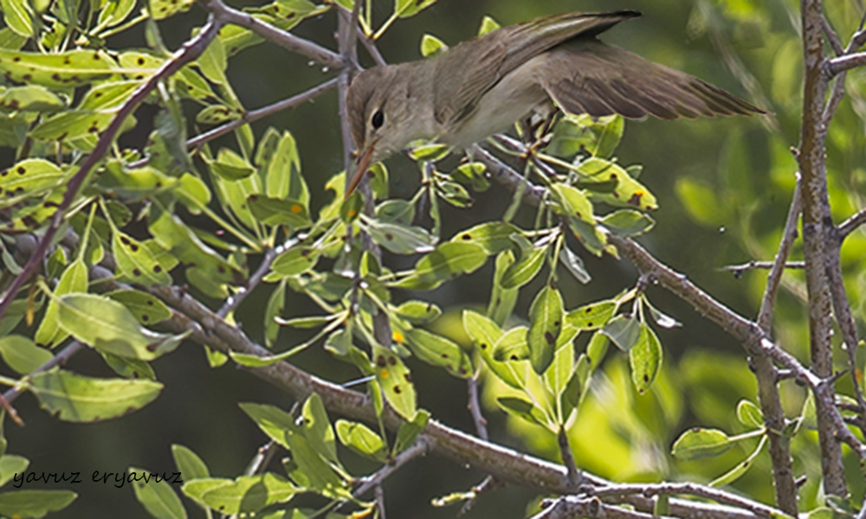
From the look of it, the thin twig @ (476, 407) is 53.4 cm from the camera.
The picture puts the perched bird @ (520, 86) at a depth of 48.6 cm.
